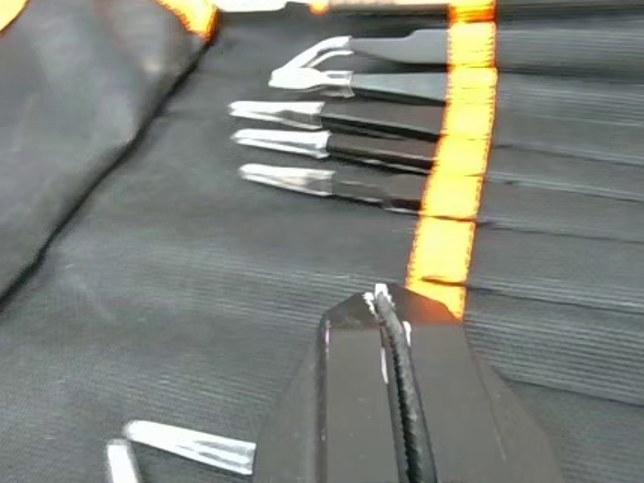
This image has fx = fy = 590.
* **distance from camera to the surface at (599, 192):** 127 millimeters
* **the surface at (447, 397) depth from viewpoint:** 66 millimeters
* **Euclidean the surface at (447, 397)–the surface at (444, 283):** 49 millimeters
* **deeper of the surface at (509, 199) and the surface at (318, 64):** the surface at (318, 64)
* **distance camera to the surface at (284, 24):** 180 millimeters
